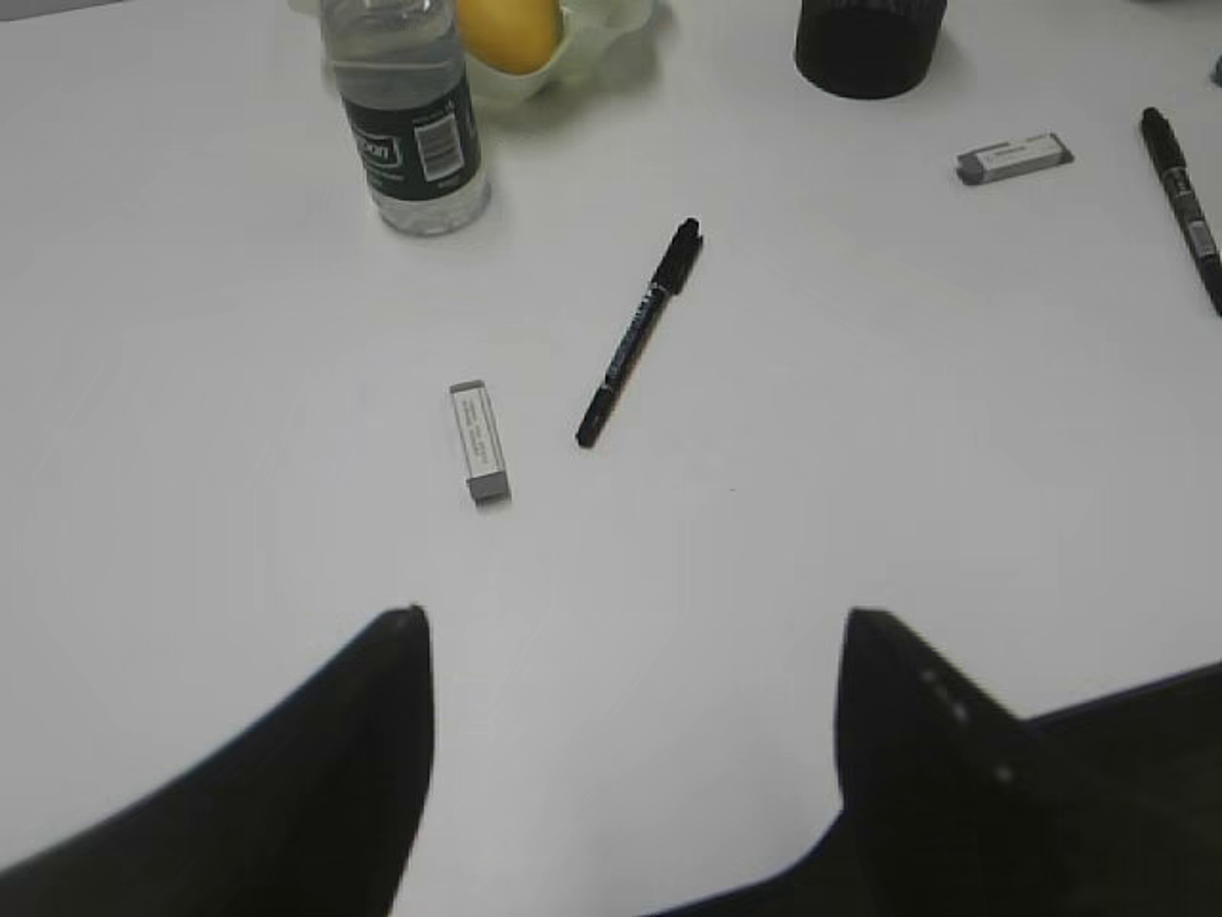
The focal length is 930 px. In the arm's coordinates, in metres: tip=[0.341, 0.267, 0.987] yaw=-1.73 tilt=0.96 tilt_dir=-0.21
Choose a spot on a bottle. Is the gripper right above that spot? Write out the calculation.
Bottle: pixel (405, 125)
Spot straight below the gripper: (584, 912)
Error right in the image ≈ -0.087 m
Error up in the image ≈ 0.298 m
Image right, in the arm's axes = (cos(yaw), sin(yaw)) = (cos(-1.73), sin(-1.73)) = (-0.159, -0.987)
Image up, in the arm's axes = (-sin(yaw), cos(yaw)) = (0.987, -0.159)
Move = error right * image right + error up * image up = -0.087 * (-0.159, -0.987) + 0.298 * (0.987, -0.159) = (0.308, 0.038) m
Target = tip + move = (0.341, 0.267) + (0.308, 0.038) = (0.649, 0.305) m
Length of the move = sqrt(0.308^2 + 0.038^2) = 0.310 m
Lined up (within 0.02 m)? 0.310 >= 0.02, so no
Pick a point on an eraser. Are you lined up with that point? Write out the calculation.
Eraser: pixel (480, 440)
Spot straight below the gripper: (584, 912)
Error right in the image ≈ -0.047 m
Error up in the image ≈ 0.170 m
Image right, in the arm's axes = (cos(yaw), sin(yaw)) = (cos(-1.73), sin(-1.73)) = (-0.159, -0.987)
Image up, in the arm's axes = (-sin(yaw), cos(yaw)) = (0.987, -0.159)
Move = error right * image right + error up * image up = -0.047 * (-0.159, -0.987) + 0.170 * (0.987, -0.159) = (0.175, 0.019) m
Target = tip + move = (0.341, 0.267) + (0.175, 0.019) = (0.516, 0.286) m
Length of the move = sqrt(0.175^2 + 0.019^2) = 0.176 m
Lined up (within 0.02 m)? 0.176 >= 0.02, so no
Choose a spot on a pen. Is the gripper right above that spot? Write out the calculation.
Pen: pixel (640, 331)
Spot straight below the gripper: (584, 912)
Error right in the image ≈ 0.019 m
Error up in the image ≈ 0.229 m
Image right, in the arm's axes = (cos(yaw), sin(yaw)) = (cos(-1.73), sin(-1.73)) = (-0.159, -0.987)
Image up, in the arm's axes = (-sin(yaw), cos(yaw)) = (0.987, -0.159)
Move = error right * image right + error up * image up = 0.019 * (-0.159, -0.987) + 0.229 * (0.987, -0.159) = (0.223, -0.055) m
Target = tip + move = (0.341, 0.267) + (0.223, -0.055) = (0.564, 0.212) m
Length of the move = sqrt(0.223^2 + (-0.055)^2) = 0.230 m
Lined up (within 0.02 m)? 0.230 >= 0.02, so no
